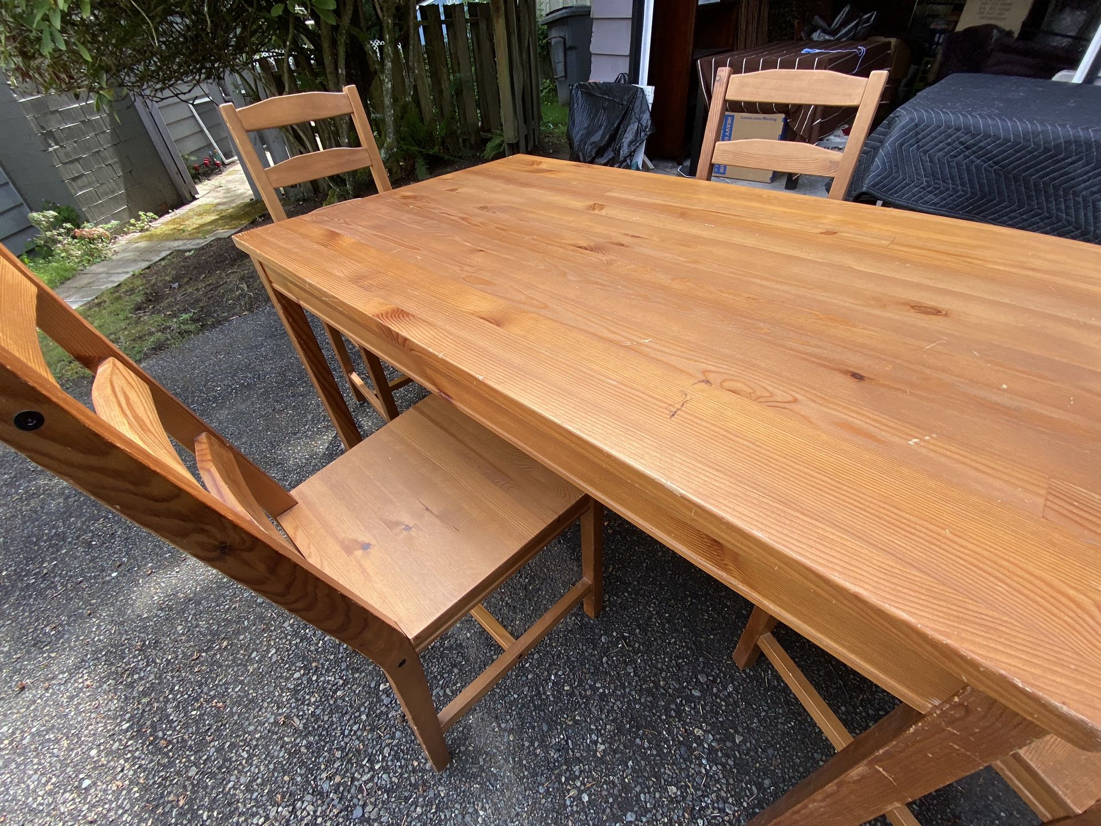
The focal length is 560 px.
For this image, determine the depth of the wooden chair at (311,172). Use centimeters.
130 centimeters
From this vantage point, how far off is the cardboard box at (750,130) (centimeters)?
220 centimeters
